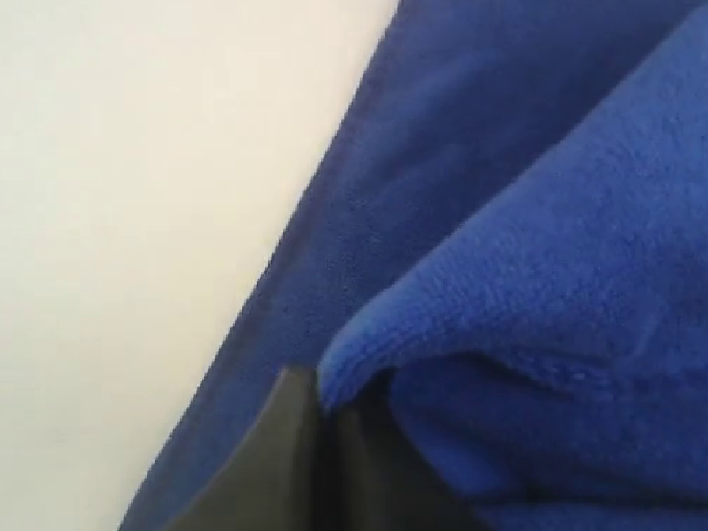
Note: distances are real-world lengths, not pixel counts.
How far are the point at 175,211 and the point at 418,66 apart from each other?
91mm

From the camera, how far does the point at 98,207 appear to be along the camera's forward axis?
0.771 ft

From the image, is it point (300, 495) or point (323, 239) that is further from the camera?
point (323, 239)

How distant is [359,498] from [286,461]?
0.011m

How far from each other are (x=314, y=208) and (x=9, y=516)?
153mm

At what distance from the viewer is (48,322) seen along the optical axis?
239 mm

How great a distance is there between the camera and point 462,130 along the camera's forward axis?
0.196 m

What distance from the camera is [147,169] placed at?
229 millimetres

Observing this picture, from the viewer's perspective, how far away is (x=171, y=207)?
0.225m

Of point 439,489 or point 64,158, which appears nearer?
point 439,489

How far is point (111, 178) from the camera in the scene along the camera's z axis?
0.767 ft

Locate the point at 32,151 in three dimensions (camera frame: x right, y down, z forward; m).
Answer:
(-0.117, -0.041, 0.246)

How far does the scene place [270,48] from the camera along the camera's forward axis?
216 mm

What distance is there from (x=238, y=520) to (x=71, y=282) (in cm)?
18.6

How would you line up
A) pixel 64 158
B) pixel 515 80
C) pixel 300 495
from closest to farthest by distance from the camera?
pixel 300 495 < pixel 515 80 < pixel 64 158

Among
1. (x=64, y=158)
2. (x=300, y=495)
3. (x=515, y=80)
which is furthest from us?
(x=64, y=158)

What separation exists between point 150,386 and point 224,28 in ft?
0.393

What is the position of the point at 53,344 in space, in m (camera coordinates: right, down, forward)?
(-0.105, 0.027, 0.238)

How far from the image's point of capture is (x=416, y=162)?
0.198 m

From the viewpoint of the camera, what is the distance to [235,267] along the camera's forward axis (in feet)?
0.708

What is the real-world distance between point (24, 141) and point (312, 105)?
11.4 centimetres

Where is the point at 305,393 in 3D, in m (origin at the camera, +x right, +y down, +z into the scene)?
(-0.007, 0.019, 0.105)

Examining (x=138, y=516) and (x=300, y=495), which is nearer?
(x=300, y=495)
